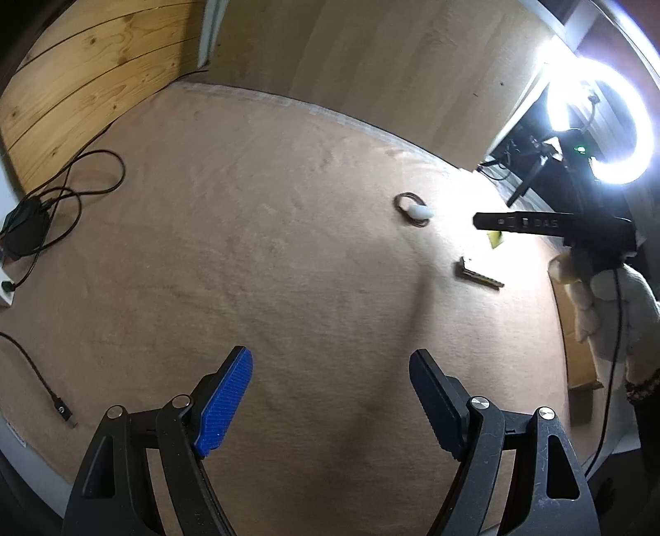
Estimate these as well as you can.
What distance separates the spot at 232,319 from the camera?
Approximately 164 millimetres.
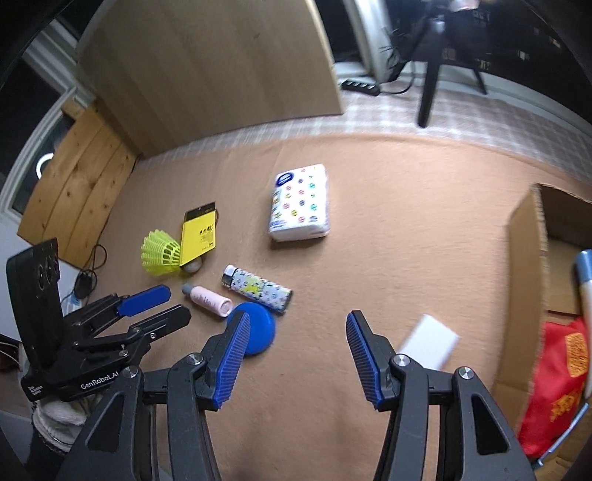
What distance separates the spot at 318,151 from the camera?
Approximately 255 millimetres.
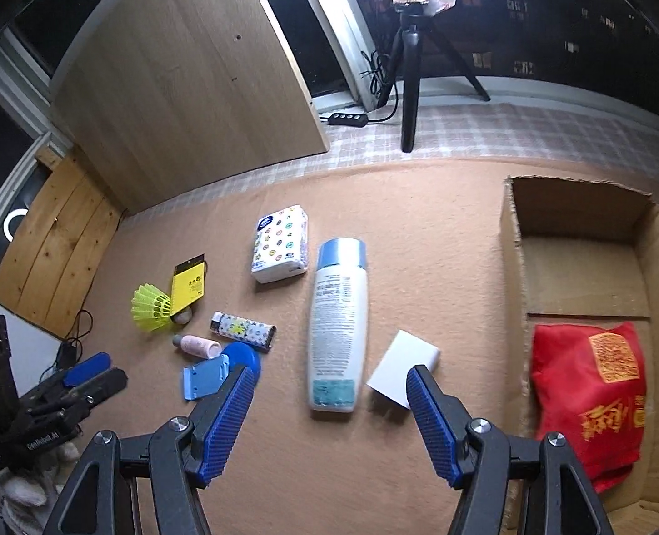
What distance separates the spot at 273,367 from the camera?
Approximately 229 millimetres.
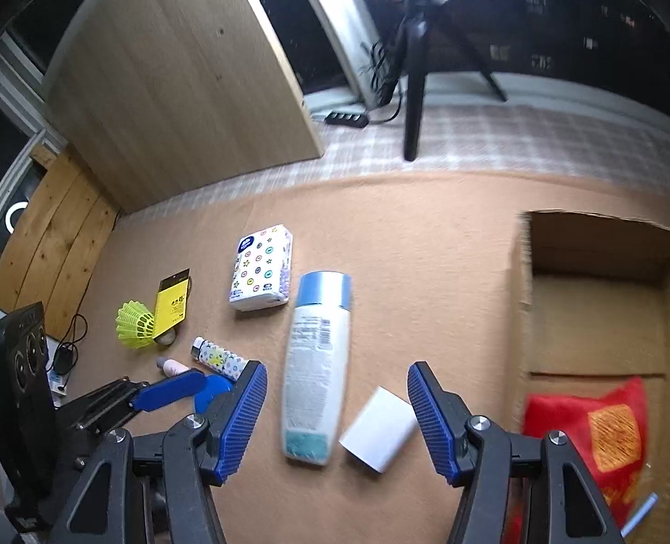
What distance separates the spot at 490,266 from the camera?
Approximately 190 millimetres.
